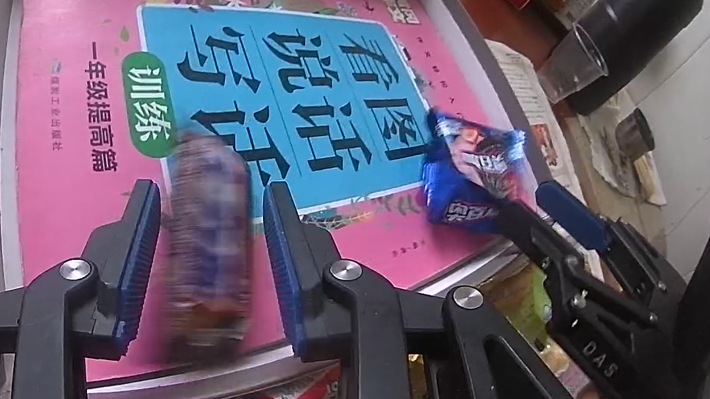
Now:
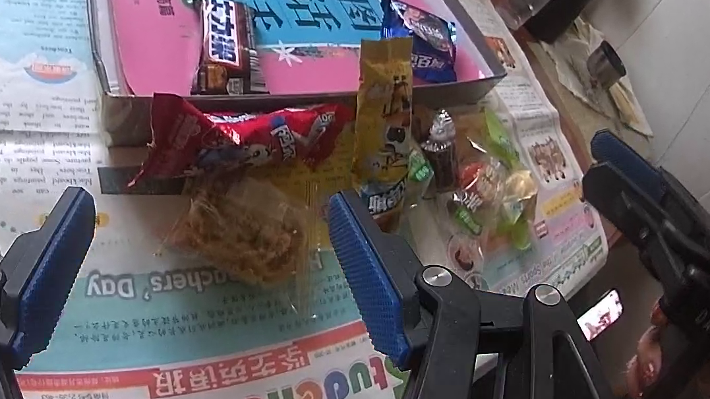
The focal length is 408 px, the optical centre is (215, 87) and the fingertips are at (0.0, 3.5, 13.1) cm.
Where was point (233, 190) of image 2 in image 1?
out of view
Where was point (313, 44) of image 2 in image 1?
[331, 204]
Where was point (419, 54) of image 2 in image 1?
[470, 205]
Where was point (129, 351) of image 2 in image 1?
out of view
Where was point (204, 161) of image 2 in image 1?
out of view
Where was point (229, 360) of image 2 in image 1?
out of view
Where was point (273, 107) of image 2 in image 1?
out of view
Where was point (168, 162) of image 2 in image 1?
out of view
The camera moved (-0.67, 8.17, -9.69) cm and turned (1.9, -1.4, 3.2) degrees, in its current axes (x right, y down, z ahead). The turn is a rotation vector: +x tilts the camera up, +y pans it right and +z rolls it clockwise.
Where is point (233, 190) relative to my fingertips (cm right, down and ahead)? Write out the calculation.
Same point in image 1: out of view, so can't triangulate
Depth by eye ~ 16.6 cm
Right of the camera = (x - centre x) * depth / focal length = (233 - 215) * 16.6 / 408 = 0.7 cm
Down from the camera = (y - centre y) * depth / focal length = (190 - 87) * 16.6 / 408 = 4.2 cm
Offset = (right, down, depth) - fingertips = (0.7, 4.2, 16.6) - (0.0, 3.5, 13.1) = (0.7, 0.7, 3.5) cm
Between the fingers? no
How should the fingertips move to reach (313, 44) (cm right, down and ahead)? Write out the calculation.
Same point in image 1: (331, 204)
Lens distortion: small
Corrected for the turn = (331, 204) rotated by (-1.9, 1.4, -3.2) degrees = (350, 213)
Parallax in y = 213 - 44 = 169 px
Pixels from centre = 213 - 87 = 126 px
Depth = (focal length * move down - pixels from centre * move ahead) / parallax = (408 * 8.17 - 126 * (-9.69)) / 169 = (3333.36 - (-1220.94)) / 169 = 4554.3 / 169 = 26.9 cm
Right of the camera ~ 6.6 cm
Down from the camera ~ -2.9 cm
Offset = (right, down, depth) - fingertips = (6.6, -2.9, 26.9) - (0.0, 3.5, 13.1) = (6.6, -6.4, 13.8) cm
Between the fingers? no
